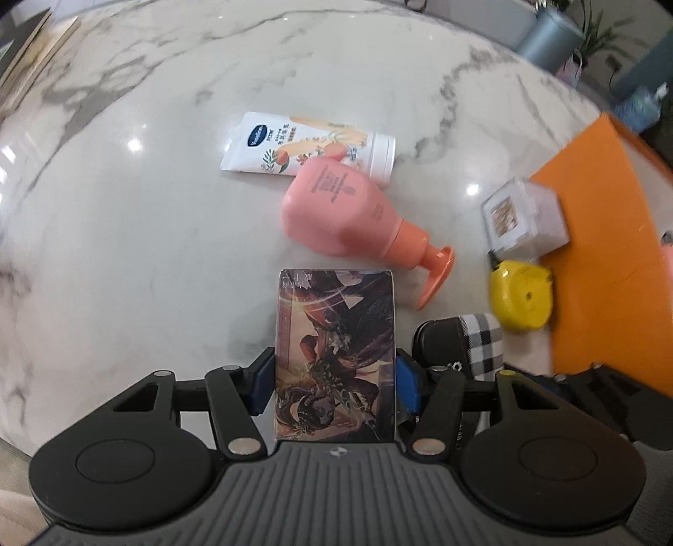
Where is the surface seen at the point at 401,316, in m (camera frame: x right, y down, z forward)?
(0.040, 0.022, 0.191)

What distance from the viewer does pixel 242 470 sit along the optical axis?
0.174 feet

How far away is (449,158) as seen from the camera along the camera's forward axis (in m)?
0.238

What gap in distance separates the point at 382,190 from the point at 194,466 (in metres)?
0.202

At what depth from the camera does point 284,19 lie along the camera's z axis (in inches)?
10.34

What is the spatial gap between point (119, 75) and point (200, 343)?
28.2 centimetres

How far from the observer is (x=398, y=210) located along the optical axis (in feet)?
0.695

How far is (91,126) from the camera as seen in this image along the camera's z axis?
185 millimetres

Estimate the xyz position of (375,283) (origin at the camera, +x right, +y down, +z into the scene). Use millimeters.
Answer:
(18, 1, 147)

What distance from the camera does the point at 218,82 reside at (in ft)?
0.714

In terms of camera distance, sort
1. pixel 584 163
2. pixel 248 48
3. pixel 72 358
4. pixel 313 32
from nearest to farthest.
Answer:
1. pixel 72 358
2. pixel 584 163
3. pixel 248 48
4. pixel 313 32

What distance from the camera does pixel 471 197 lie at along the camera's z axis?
230 mm

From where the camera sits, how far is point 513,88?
0.309 meters

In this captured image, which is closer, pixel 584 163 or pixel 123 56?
pixel 584 163

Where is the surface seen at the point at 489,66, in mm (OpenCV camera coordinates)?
(206, -290, 313)

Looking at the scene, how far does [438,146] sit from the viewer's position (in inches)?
9.42

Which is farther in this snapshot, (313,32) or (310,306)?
(313,32)

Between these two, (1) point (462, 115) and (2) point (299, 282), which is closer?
(2) point (299, 282)

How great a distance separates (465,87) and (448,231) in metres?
0.198

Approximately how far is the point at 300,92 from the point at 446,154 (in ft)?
0.437

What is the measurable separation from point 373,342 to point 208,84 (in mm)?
246

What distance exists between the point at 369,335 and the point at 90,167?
0.239 m

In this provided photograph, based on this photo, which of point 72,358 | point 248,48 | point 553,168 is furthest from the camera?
point 248,48
